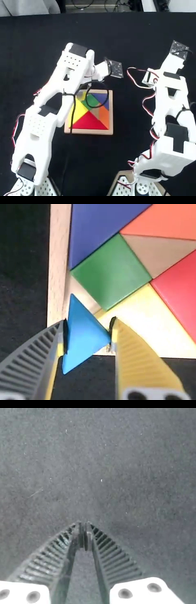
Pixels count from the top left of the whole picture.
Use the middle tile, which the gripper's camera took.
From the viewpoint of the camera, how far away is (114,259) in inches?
4.93

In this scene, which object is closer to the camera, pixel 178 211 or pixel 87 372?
pixel 178 211

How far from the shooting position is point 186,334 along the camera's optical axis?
0.529ft

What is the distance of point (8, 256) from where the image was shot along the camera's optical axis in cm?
12.3

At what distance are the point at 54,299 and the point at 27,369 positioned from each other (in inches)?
2.26

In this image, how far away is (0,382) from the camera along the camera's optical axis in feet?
0.263

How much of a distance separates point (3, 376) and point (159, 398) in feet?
0.186

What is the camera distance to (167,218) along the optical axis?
11.9cm

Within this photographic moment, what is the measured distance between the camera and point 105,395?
19.2cm

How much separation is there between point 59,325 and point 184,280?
8.2cm

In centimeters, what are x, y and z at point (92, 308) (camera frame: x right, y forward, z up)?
(-0.4, 14.3, -0.4)

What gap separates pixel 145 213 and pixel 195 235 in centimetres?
3.2

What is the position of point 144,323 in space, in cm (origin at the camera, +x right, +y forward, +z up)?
(3.2, 15.2, -1.5)

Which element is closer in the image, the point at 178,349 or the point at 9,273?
the point at 9,273

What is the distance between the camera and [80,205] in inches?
4.32

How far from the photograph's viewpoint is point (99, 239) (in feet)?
0.392

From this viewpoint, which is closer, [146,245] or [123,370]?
[123,370]
